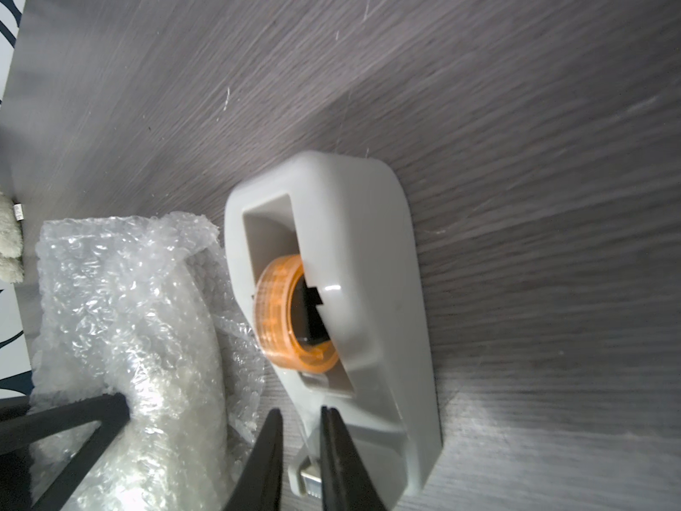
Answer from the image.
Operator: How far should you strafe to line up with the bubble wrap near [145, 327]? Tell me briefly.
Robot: It's 8.9 cm to the left.
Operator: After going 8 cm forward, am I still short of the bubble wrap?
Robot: no
